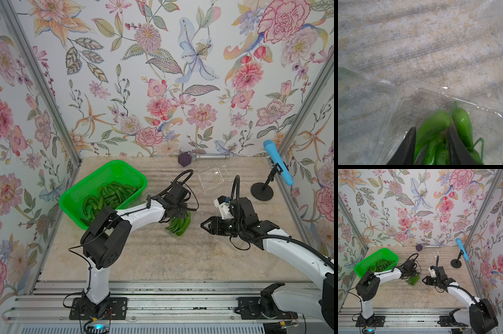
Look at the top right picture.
Input: need to line the fingers up with the open container seen at <466, 102>, which way, left or right?
Output: right
Input: Please tell me the depth of the open container seen at <466, 102> as seen from the camera. I need it in mm.
Output: 152 millimeters
